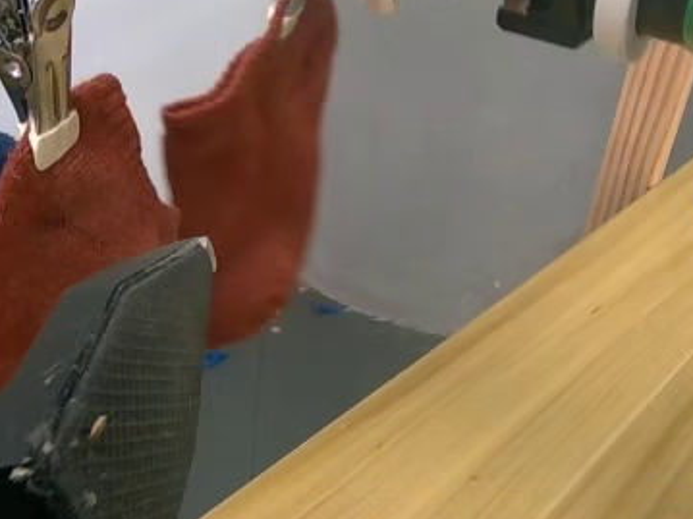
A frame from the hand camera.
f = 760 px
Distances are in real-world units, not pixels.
Give an estimate of the distance between the spot at pixel (110, 394) and the spot at pixel (47, 510).
Answer: 0.5 inches
Find the distance between the spot at pixel (110, 394) and the camera.
Answer: 3.0 inches
Tell me the distance from the camera to the spot at pixel (663, 456).
Answer: 13.8 inches
Distance of the spot at pixel (535, 500) from the lens?
Answer: 13.1 inches
Does the spot at pixel (564, 361) lie farther from the camera than the spot at pixel (85, 381)? Reply YES or NO.
Answer: YES
The spot at pixel (626, 261) or the spot at pixel (47, 510), farther from camera?
Answer: the spot at pixel (626, 261)
Next, the distance between the spot at pixel (535, 500) and the spot at pixel (564, 361).
Answer: 3.4 inches
